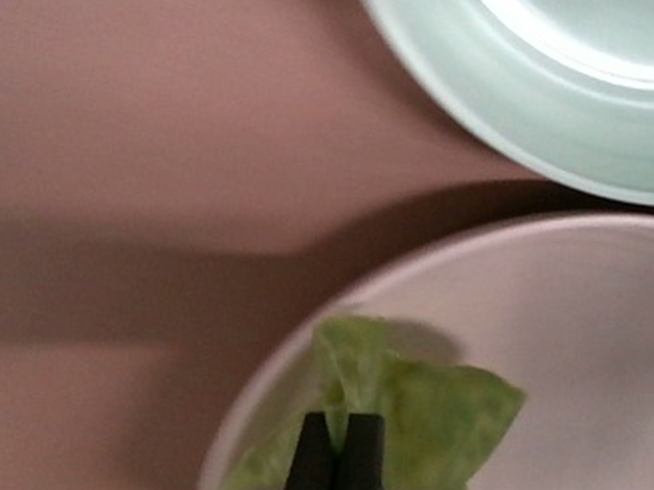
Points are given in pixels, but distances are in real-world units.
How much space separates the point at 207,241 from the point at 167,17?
60 mm

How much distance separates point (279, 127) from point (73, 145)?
50 mm

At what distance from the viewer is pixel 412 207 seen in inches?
8.21

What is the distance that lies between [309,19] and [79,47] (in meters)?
0.053

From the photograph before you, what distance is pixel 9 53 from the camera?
0.178 m

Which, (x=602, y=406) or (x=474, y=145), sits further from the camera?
(x=602, y=406)

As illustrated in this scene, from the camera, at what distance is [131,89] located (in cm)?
18.5

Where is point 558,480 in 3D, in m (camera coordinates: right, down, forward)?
(0.077, 0.078, 0.258)

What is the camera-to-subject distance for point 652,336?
9.14 inches

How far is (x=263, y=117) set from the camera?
192 mm

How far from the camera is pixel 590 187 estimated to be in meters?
0.177

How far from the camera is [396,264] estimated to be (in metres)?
0.204

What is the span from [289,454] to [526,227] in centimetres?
7.9

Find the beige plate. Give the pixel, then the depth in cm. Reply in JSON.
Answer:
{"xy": [646, 384], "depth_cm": 24.3}

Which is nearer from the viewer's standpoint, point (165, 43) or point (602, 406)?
point (165, 43)

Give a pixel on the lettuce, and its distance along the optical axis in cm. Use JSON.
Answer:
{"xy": [406, 410], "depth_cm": 17.7}

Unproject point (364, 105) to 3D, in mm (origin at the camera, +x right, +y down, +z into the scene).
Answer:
(9, -35, 193)

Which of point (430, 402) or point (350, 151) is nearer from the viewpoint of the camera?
point (430, 402)

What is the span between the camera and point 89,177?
0.641ft
